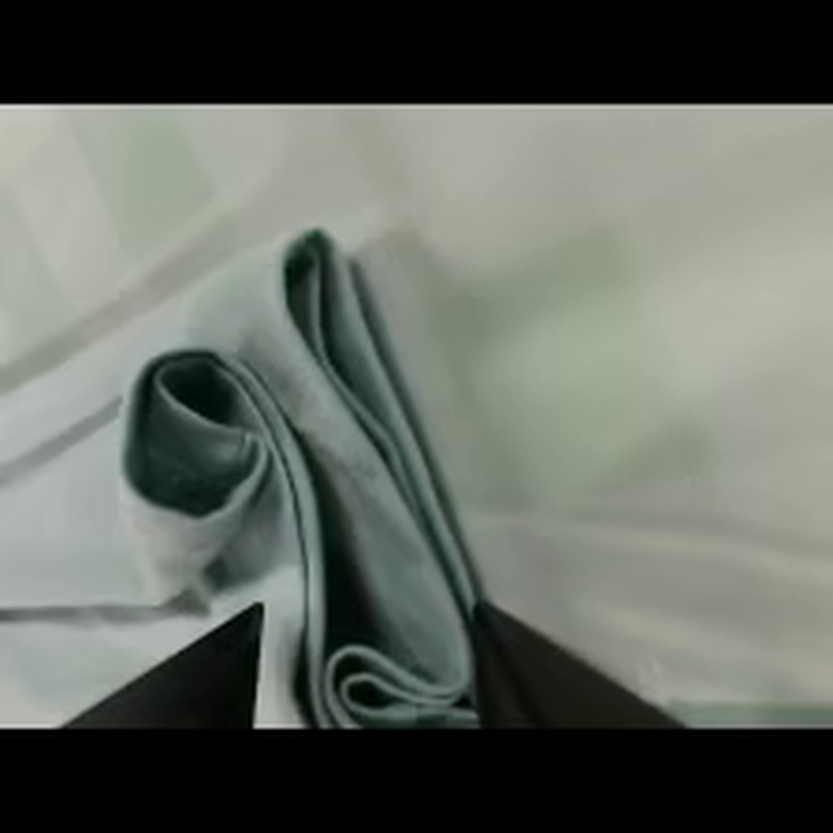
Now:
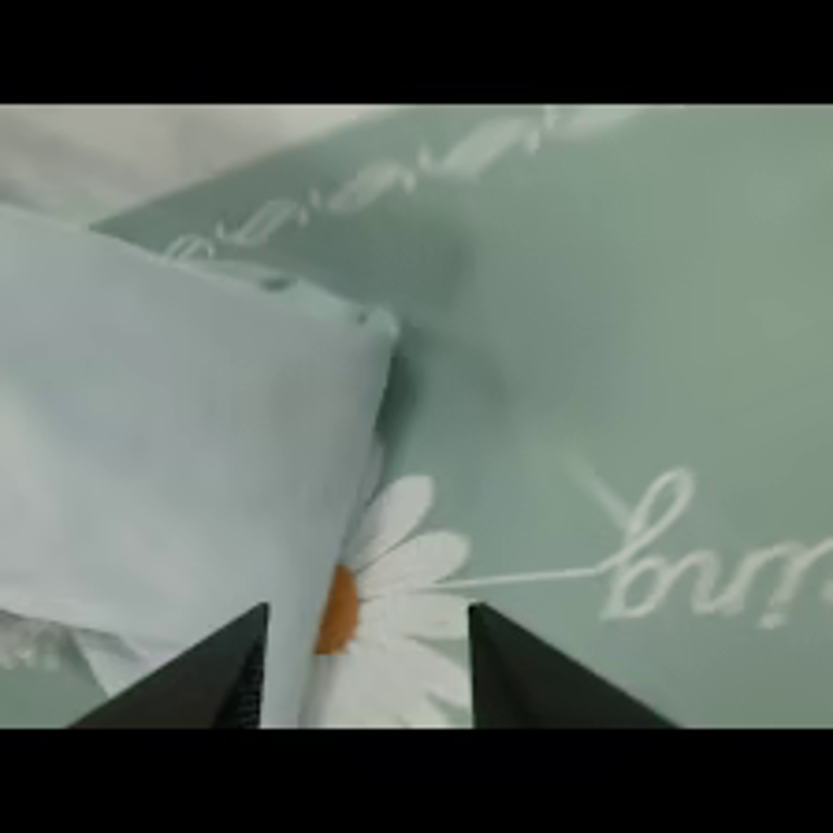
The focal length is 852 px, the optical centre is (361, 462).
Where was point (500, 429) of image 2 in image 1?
out of view
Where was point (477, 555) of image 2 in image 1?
out of view
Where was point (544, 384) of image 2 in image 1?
out of view
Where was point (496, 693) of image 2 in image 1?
on the gripper
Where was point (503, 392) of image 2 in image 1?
out of view
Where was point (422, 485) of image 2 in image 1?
out of view
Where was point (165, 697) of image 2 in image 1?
on the gripper
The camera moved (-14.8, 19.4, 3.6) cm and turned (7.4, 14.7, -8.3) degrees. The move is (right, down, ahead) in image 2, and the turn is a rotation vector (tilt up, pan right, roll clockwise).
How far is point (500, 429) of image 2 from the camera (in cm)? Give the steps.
Same point in image 1: out of view, so can't triangulate
Estimated depth ≈ 24.9 cm
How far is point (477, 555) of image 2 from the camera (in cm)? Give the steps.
Same point in image 1: out of view, so can't triangulate
Estimated depth ≈ 25.4 cm
